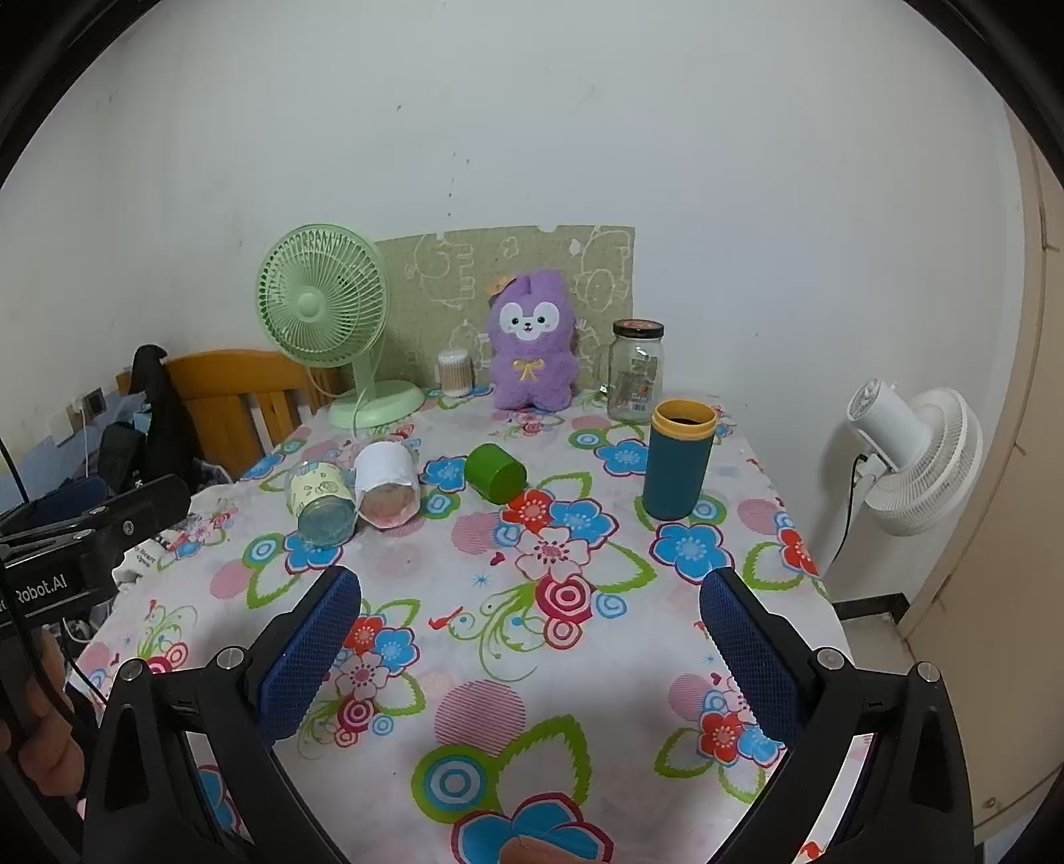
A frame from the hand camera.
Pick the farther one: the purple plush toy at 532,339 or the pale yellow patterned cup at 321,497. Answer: the purple plush toy
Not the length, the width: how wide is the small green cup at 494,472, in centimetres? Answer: roughly 6.6 cm
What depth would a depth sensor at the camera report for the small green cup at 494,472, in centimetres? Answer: roughly 40.4 cm
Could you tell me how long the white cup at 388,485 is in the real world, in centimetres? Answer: roughly 8.9 cm
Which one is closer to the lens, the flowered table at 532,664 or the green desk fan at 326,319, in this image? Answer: the flowered table
